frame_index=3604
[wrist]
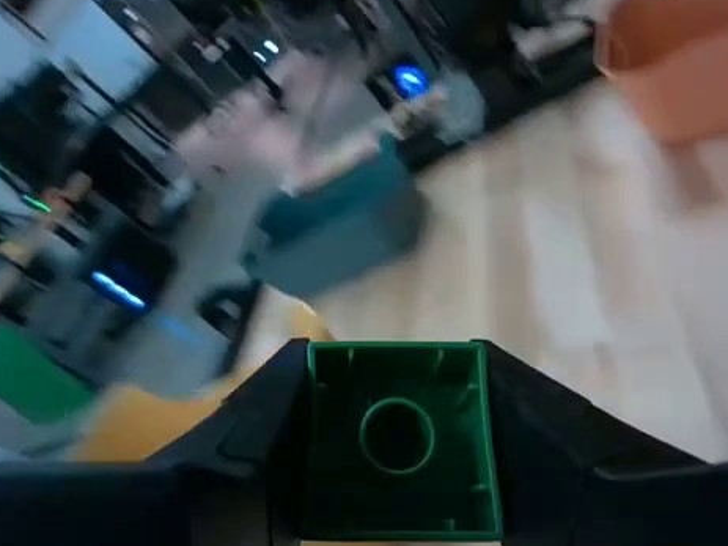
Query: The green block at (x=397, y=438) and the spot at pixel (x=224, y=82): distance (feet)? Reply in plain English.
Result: Estimated: 15.5 feet.
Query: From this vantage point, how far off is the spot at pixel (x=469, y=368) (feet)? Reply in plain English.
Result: 0.3 feet, roughly.
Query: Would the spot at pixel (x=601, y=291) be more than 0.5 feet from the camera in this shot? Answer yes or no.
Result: yes
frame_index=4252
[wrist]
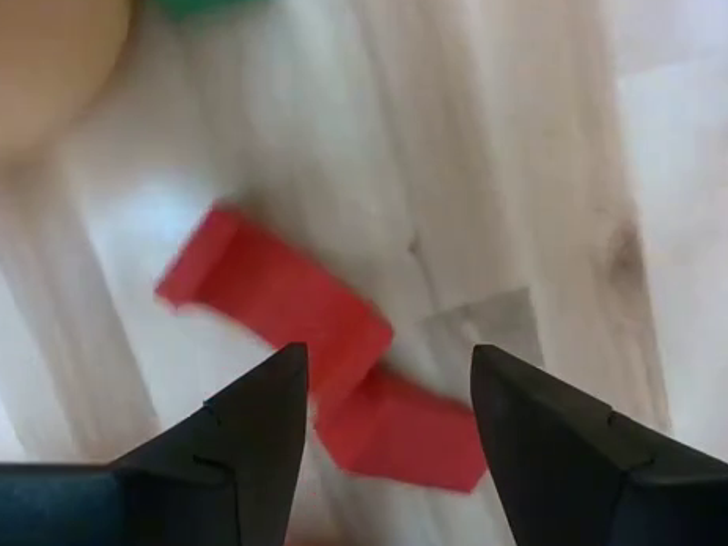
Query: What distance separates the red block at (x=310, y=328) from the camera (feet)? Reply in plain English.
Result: Roughly 0.5 feet from the viewpoint.
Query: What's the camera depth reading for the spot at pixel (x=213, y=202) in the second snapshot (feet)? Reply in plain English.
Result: Its depth is about 0.5 feet.
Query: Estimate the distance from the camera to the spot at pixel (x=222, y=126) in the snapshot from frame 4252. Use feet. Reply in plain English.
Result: Depth: 0.5 feet.
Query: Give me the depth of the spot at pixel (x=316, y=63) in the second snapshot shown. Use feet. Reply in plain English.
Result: Around 0.5 feet.
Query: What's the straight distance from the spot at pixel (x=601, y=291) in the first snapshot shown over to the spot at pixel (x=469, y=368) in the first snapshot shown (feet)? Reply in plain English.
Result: My estimate is 1.0 feet.
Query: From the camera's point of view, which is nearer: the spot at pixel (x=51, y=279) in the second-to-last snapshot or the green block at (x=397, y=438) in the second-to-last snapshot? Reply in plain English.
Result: It looks like the green block at (x=397, y=438) in the second-to-last snapshot is nearer.
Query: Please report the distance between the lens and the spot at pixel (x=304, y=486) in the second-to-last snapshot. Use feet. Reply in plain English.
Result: Somewhere near 0.3 feet.
